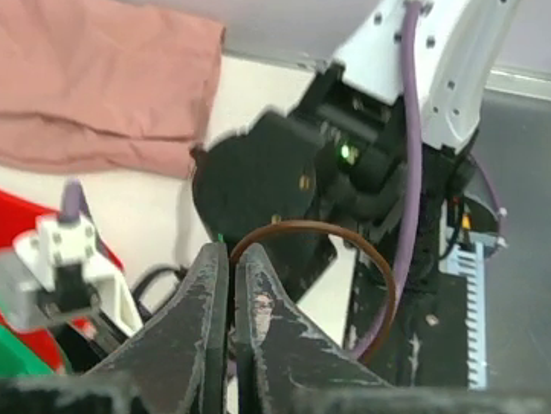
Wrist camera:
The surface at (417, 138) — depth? I'd estimate 36.2cm.
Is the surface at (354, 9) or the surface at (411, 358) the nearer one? Closer: the surface at (411, 358)
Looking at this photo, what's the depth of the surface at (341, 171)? The camera is 36.6cm from the surface at (341, 171).
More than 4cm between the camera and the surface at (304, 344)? Yes
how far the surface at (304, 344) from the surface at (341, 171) About 28.2cm, straight-line.
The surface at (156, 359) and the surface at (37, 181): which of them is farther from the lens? The surface at (37, 181), by depth.
